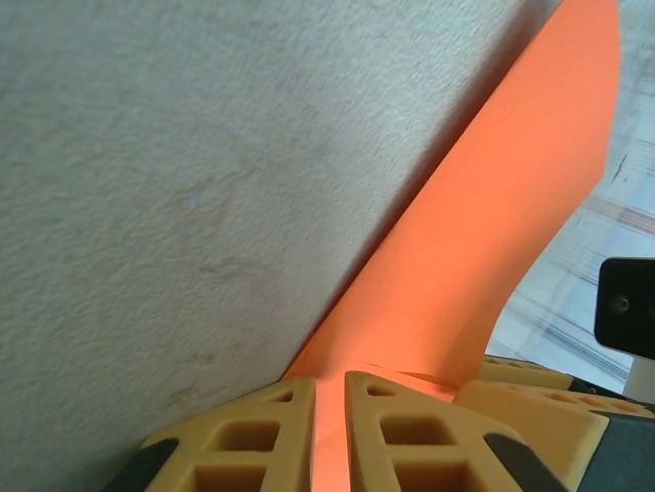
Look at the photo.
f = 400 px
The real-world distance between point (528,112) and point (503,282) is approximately six centimetres.
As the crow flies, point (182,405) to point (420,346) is seven centimetres.
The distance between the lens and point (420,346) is twelve centimetres.
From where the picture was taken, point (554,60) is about ten centimetres away.
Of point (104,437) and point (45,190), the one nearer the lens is point (45,190).
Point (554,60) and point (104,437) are twelve centimetres apart.
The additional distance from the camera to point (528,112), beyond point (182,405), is four centimetres.
